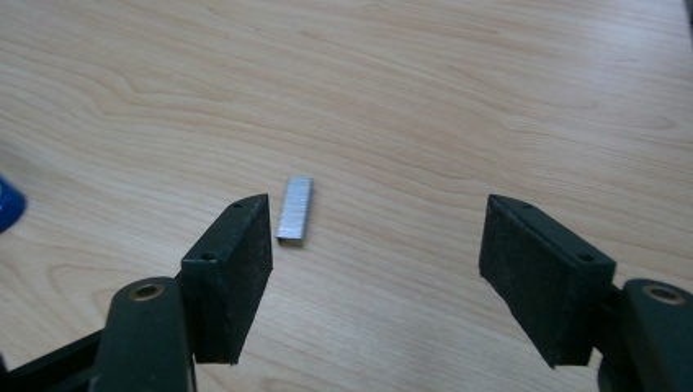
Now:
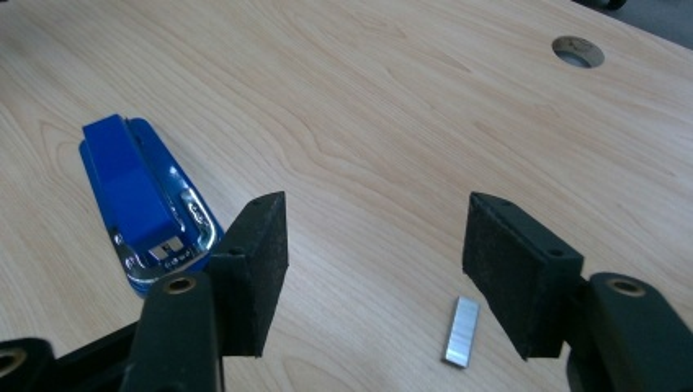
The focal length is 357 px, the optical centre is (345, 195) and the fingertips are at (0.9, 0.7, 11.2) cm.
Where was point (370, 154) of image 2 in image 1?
[191, 82]
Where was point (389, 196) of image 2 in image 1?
[214, 113]
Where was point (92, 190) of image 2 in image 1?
out of view
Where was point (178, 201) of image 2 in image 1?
out of view
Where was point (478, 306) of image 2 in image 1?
[309, 182]
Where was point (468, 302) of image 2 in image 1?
[299, 179]
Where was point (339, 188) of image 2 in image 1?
[158, 119]
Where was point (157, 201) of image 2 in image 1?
out of view
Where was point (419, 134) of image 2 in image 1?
[244, 54]
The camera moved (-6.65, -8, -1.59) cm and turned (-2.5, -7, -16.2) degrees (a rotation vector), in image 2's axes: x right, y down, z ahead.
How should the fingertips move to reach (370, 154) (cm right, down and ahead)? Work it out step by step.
In image 1: (191, 82)
Lens distortion: small
Without the rotation = (191, 82) rotated by (2.5, 7, 16.2) degrees = (276, 38)
Parallax in y = 38 - 154 = -116 px
Pixels from centre = 38 - 195 = -157 px
Depth = (focal length * move down - pixels from centre * move ahead) / parallax = (357 * (-8) - (-157) * (-1.59)) / (-116) = (-2856 - 249.63) / (-116) = -3105.63 / (-116) = 26.8 cm
Right of the camera = (x - centre x) * depth / focal length = (370 - 345) * 26.8 / 357 = 1.9 cm
Down from the camera = (y - centre y) * depth / focal length = (154 - 195) * 26.8 / 357 = -3.1 cm
From the fingertips = (right, down, depth) - fingertips = (1.9, -3.1, 26.8) - (0.9, 0.7, 11.2) = (1.0, -3.8, 15.6) cm
Between the fingers? no
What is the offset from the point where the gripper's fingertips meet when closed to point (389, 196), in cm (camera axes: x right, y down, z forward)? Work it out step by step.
In image 1: (214, 113)
Lens distortion: small
Without the rotation = (214, 113) rotated by (2.5, 7, 16.2) degrees = (289, 73)
Parallax in y = 73 - 196 = -123 px
Pixels from centre = 73 - 195 = -122 px
Depth = (focal length * move down - pixels from centre * move ahead) / parallax = (357 * (-8) - (-122) * (-1.59)) / (-123) = (-2856 - 193.98) / (-123) = -3049.98 / (-123) = 24.8 cm
Right of the camera = (x - centre x) * depth / focal length = (389 - 345) * 24.8 / 357 = 3.1 cm
Down from the camera = (y - centre y) * depth / focal length = (196 - 195) * 24.8 / 357 = 0.1 cm
From the fingertips = (right, down, depth) - fingertips = (3.1, 0.1, 24.8) - (0.9, 0.7, 11.2) = (2.2, -0.6, 13.6) cm
Between the fingers? no
